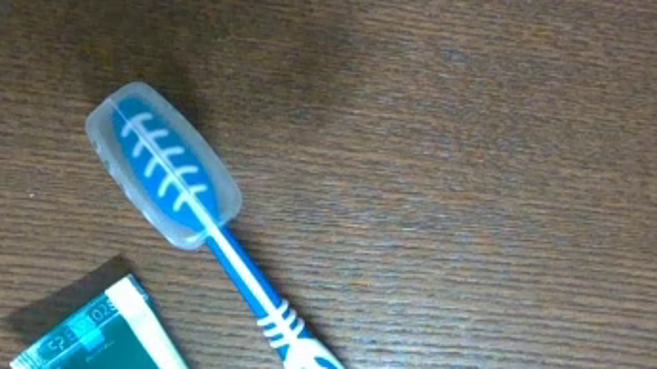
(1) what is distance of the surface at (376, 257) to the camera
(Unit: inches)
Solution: Roughly 6.3 inches.
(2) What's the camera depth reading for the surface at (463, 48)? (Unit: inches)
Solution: Maybe 6.2 inches.
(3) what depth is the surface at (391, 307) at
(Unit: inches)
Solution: Around 6.4 inches.
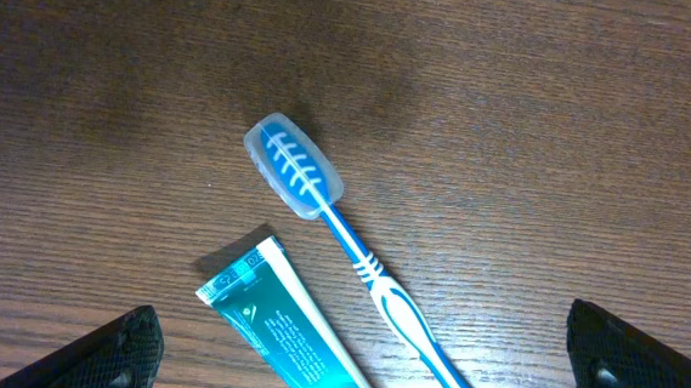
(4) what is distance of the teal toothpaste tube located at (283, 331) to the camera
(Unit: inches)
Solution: Roughly 5.8 inches.
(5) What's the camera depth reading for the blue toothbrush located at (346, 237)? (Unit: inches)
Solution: Maybe 5.4 inches.
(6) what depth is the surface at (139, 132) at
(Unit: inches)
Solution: Around 5.6 inches.
